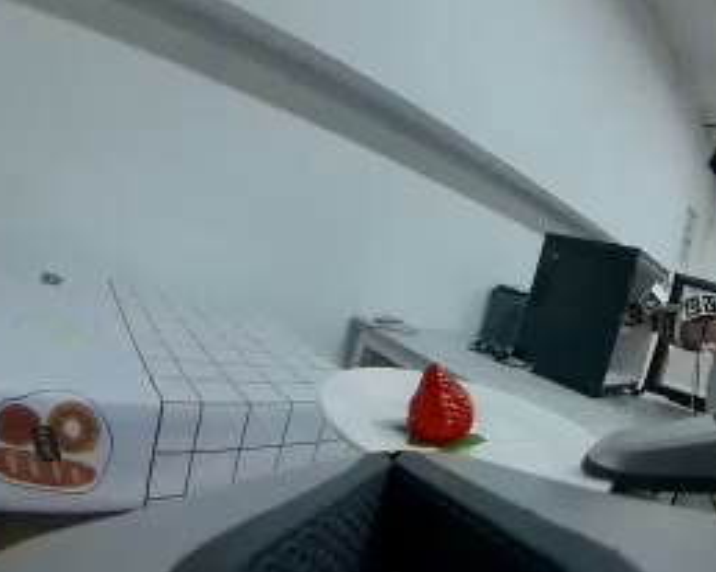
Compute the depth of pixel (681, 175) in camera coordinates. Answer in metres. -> 2.764 metres
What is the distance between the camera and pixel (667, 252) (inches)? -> 111.1 inches
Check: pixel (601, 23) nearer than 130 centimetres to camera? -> no
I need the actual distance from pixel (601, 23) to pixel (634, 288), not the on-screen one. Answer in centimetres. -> 157.6 centimetres
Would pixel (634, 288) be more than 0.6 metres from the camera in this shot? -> yes
